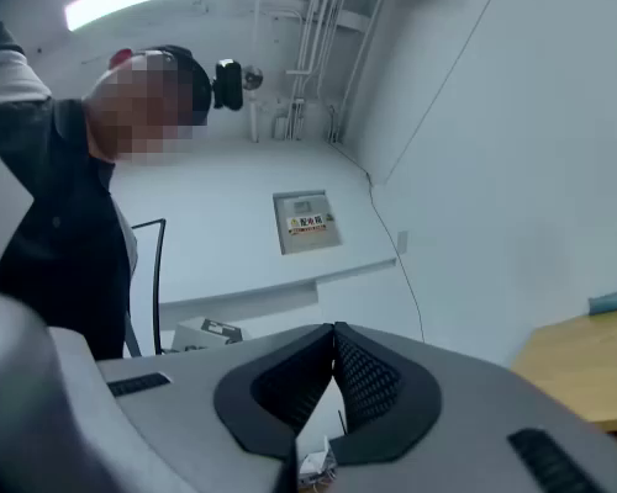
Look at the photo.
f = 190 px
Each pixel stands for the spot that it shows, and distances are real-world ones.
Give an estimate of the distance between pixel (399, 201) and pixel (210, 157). The Euclidean distance from pixel (399, 201) to pixel (210, 157) measures 1.83 m.
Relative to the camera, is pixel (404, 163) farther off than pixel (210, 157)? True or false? false
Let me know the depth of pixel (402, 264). Seen from the camera, pixel (402, 264) lies at a depth of 1.40 m.
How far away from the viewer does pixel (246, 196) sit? From where the picture was taken, pixel (246, 196) is about 1.49 m away.
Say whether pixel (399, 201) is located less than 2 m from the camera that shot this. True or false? true
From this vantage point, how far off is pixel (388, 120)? From where the picture was taken, pixel (388, 120) is about 1.27 m away.
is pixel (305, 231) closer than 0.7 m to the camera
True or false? false
